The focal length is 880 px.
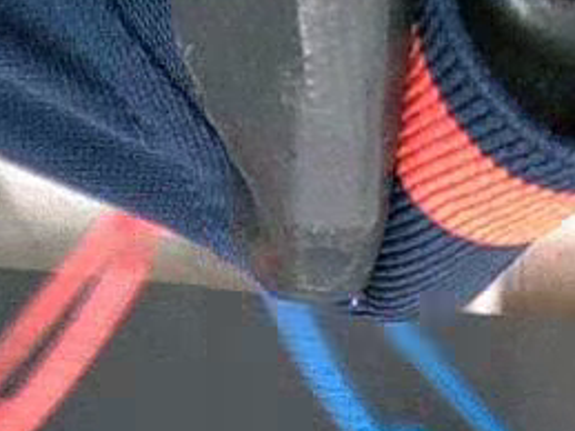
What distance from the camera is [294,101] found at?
65 mm

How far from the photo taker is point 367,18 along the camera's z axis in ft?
0.211

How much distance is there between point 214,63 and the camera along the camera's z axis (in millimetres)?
68

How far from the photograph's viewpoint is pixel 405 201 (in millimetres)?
72

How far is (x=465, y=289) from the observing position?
90 mm

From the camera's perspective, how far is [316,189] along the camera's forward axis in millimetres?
68

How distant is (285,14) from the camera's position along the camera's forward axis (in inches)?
2.60
